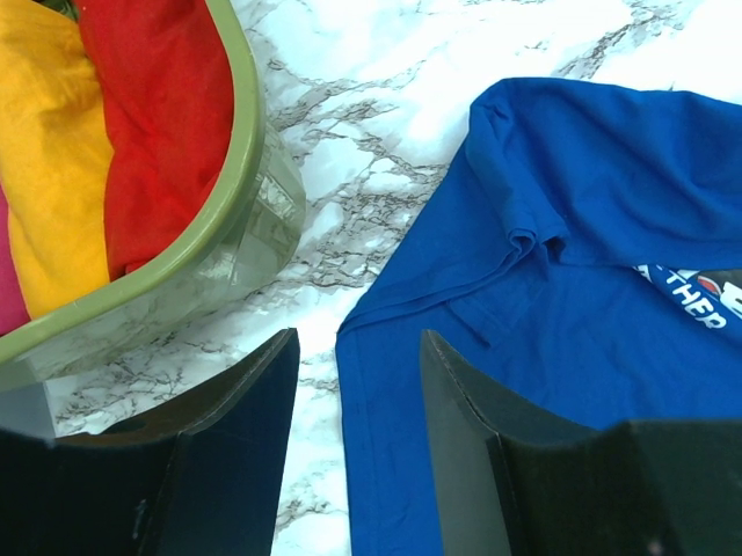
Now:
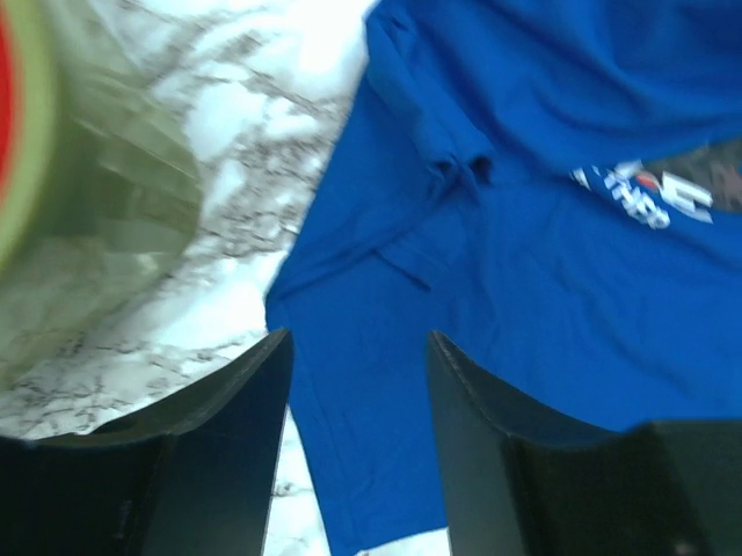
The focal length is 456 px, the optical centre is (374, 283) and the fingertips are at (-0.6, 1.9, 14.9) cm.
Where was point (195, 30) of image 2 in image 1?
[325, 94]
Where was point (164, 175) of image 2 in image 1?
[281, 207]
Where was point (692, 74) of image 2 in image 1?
out of view
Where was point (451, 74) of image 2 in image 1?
[538, 162]
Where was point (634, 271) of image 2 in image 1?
[685, 365]
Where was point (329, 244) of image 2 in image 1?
[406, 290]
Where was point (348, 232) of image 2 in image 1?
[425, 282]
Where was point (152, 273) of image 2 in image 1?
[247, 288]
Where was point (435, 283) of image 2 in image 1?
[495, 342]
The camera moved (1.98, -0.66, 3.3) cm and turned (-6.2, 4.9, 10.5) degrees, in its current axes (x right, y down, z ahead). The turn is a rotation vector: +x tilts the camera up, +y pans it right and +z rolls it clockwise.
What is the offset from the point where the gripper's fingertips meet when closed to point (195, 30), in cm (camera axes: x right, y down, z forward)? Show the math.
Match in image 1: (325, 94)
Lens distortion: small
With the camera's turn undone = (325, 94) rotated by (6.2, -4.9, -10.5) degrees = (241, 47)
Shift in x = 241 - 195 = 46 px
Pixels from centre = 241 - 374 = -133 px
Depth = (focal length · move right - pixels from centre · move ahead) / shift = (456 · 1.98 - (-133) · 3.3) / 46 = (902.88 - (-438.9)) / 46 = 1341.78 / 46 = 29.2 cm
Right of the camera ≈ -11.6 cm
Down from the camera ≈ -16.5 cm
From the fingertips = (right, down, depth) - fingertips = (-11.6, -16.5, 29.2) - (-0.6, 1.9, 14.9) = (-11.0, -18.4, 14.3) cm
Would closing now pinch that exact spot? no
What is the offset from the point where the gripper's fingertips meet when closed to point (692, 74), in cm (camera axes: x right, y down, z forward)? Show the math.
Match in image 1: out of view, so can't triangulate
Estimated depth ≈ 23.2 cm
Right of the camera ≈ 16.5 cm
Down from the camera ≈ -10.8 cm
From the fingertips = (right, down, depth) - fingertips = (16.5, -10.8, 23.2) - (-0.6, 1.9, 14.9) = (17.1, -12.7, 8.3) cm
Would closing now pinch that exact spot? no
